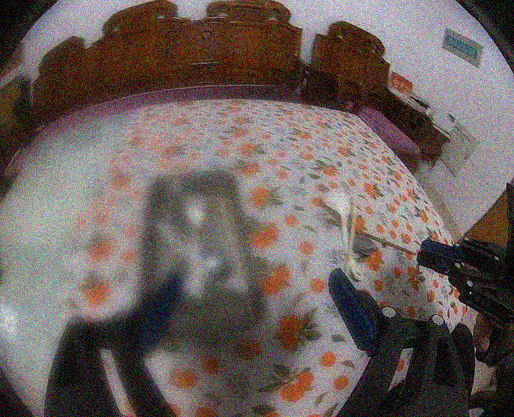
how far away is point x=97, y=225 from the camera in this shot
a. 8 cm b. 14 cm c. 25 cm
c
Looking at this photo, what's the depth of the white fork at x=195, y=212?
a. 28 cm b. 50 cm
a
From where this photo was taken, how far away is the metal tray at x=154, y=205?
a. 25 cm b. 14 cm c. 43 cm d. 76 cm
a
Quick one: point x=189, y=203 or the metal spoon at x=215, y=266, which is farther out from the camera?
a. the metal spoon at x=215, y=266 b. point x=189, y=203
b
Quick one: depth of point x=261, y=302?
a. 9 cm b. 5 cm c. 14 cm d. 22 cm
d
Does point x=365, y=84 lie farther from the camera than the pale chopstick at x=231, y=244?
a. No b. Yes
b
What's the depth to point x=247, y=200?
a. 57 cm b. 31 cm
b
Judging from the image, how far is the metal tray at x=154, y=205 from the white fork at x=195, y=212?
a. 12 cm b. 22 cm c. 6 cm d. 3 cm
c
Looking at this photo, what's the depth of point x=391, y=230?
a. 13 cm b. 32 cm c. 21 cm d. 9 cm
b
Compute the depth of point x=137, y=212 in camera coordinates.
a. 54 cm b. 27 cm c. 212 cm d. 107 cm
b
